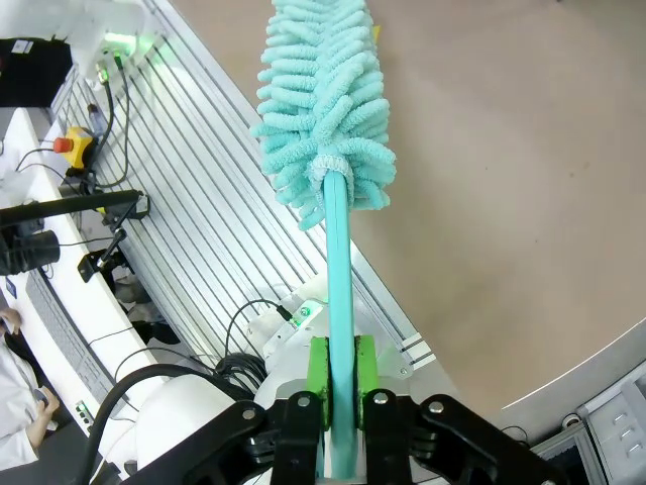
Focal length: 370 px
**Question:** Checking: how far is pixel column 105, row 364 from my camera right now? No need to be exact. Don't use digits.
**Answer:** Seventy-three centimetres

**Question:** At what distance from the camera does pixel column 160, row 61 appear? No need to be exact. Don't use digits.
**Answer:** Sixty-three centimetres

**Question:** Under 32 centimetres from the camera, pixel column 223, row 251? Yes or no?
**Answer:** No

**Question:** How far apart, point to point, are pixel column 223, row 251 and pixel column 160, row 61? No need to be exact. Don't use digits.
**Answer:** Forty-two centimetres

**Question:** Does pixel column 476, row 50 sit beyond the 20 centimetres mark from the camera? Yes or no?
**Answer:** Yes

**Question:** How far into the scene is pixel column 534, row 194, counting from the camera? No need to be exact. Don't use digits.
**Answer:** Thirty-six centimetres

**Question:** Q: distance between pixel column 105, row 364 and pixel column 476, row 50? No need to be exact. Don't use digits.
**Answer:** Ninety-three centimetres

